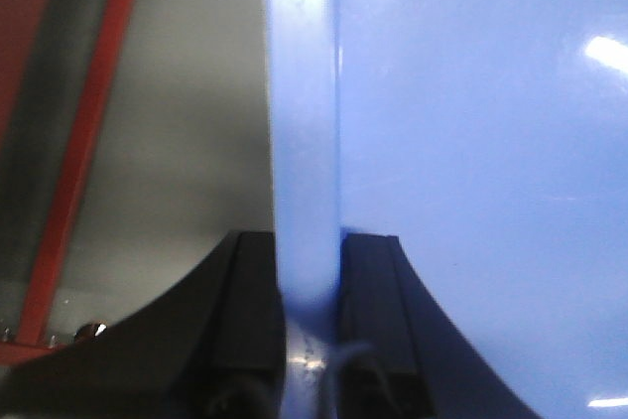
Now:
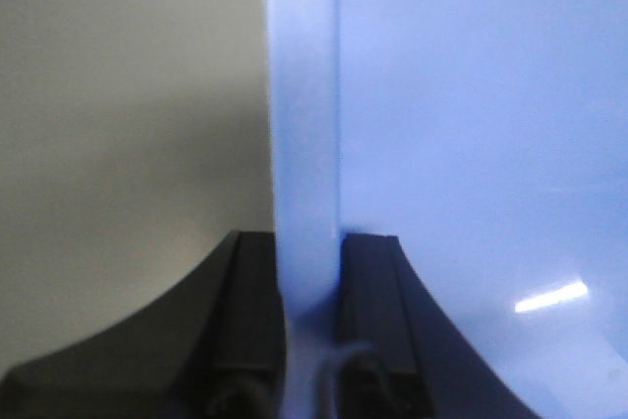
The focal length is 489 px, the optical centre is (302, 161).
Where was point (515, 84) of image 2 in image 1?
[522, 91]
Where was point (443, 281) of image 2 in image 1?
[450, 288]
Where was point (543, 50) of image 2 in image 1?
[550, 57]
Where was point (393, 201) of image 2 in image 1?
[400, 207]
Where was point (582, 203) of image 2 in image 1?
[590, 209]
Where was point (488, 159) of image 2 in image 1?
[495, 166]
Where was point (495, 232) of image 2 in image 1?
[502, 239]
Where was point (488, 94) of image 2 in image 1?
[495, 101]
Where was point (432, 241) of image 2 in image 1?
[438, 248]
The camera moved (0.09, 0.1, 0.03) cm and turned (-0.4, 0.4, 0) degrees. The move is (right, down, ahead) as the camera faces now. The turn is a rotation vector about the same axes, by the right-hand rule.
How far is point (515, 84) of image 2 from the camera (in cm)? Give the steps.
In image 1: (522, 91)
Lens distortion: small
Without the rotation = (522, 91) rotated by (0.4, -0.4, 0) degrees = (518, 88)
Disparity in y = 88 − 84 = 4 px, too small to triangulate
Depth ≈ 14.2 cm
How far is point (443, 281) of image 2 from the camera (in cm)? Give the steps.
In image 1: (450, 288)
Lens distortion: small
Without the rotation = (450, 288) rotated by (0.4, -0.4, 0) degrees = (446, 284)
Disparity in x = 446 − 443 = 3 px, too small to triangulate
Depth ≈ 15.7 cm
